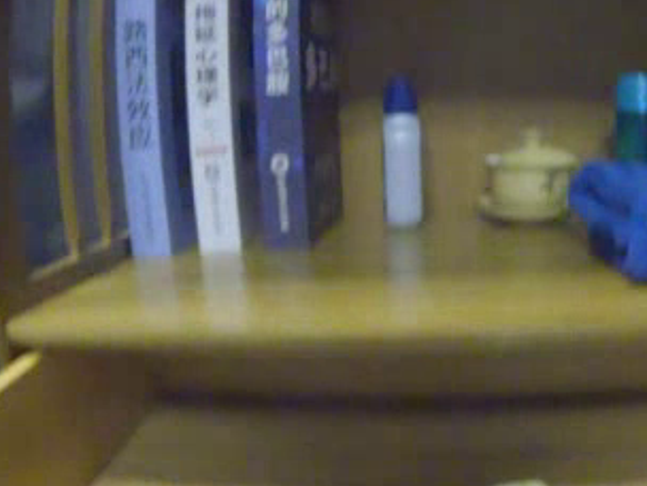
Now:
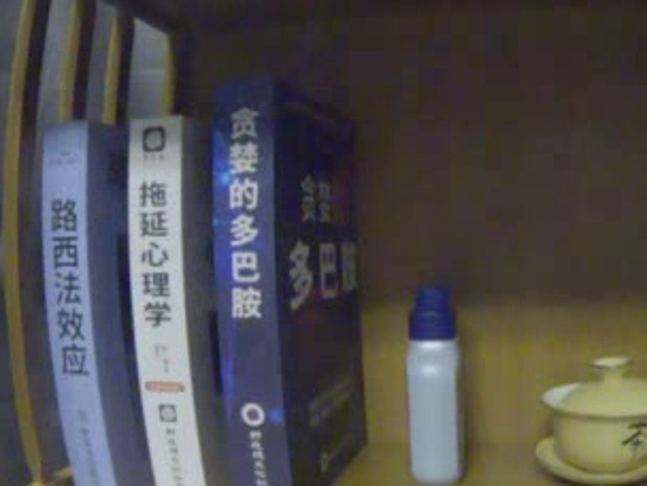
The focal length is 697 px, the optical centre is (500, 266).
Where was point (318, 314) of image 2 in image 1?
[318, 98]
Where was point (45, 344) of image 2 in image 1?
[116, 128]
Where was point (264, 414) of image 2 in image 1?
[289, 163]
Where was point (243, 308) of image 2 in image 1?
[276, 87]
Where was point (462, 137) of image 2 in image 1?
out of view
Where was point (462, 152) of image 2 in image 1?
out of view
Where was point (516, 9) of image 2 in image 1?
out of view
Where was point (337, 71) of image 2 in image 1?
out of view
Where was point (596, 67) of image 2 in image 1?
out of view
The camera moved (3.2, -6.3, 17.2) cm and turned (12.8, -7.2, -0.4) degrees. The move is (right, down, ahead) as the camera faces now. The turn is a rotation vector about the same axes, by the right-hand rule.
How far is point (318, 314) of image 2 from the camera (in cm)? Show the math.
Match in image 1: (318, 98)
Lens distortion: too large to triangulate
Estimated depth ≈ 40.4 cm
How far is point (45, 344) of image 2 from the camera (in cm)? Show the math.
Match in image 1: (116, 128)
Lens distortion: too large to triangulate
Estimated depth ≈ 33.4 cm
